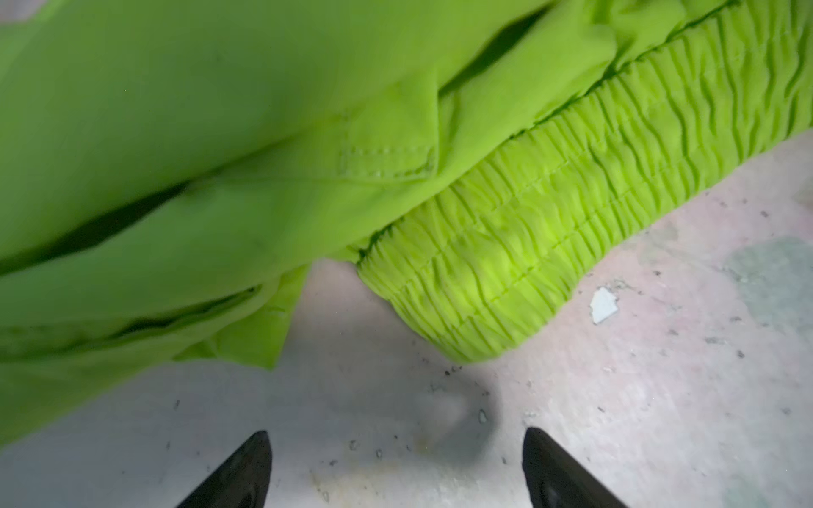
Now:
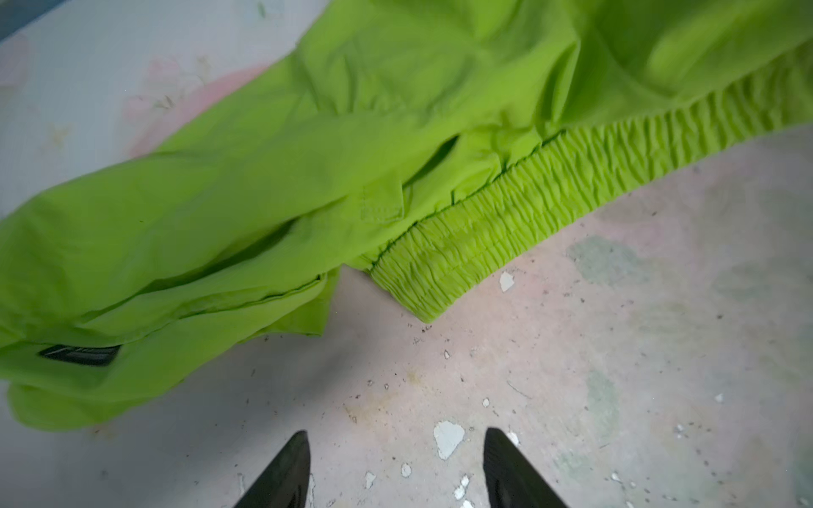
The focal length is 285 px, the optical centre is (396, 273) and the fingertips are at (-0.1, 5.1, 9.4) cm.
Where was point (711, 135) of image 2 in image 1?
out of view
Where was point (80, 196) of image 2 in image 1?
out of view
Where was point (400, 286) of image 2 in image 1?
[410, 300]
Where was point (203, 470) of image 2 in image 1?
out of view
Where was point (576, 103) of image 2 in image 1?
out of view
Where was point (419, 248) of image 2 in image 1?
[453, 230]
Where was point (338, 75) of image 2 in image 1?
out of view
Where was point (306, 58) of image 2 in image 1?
out of view
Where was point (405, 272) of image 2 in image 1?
[421, 276]
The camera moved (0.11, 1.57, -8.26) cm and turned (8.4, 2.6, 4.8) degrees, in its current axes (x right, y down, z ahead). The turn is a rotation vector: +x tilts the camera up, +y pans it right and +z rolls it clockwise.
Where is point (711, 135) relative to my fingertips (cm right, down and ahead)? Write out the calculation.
In image 1: out of view, so can't triangulate
Estimated depth ≈ 15.0 cm
Right of the camera ≈ 16.5 cm
Down from the camera ≈ -6.8 cm
From the fingertips = (right, down, depth) - fingertips = (16.5, -6.8, 15.0) - (-0.1, 5.1, 9.4) = (16.6, -11.9, 5.6) cm
Would the fingertips close on that exact spot? no
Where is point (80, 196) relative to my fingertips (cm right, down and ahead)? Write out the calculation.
In image 1: out of view, so can't triangulate
Estimated depth ≈ 18.2 cm
Right of the camera ≈ -20.2 cm
Down from the camera ≈ -4.7 cm
From the fingertips = (right, down, depth) - fingertips = (-20.2, -4.7, 18.2) - (-0.1, 5.1, 9.4) = (-20.1, -9.8, 8.8) cm
Would the fingertips close on that exact spot? no
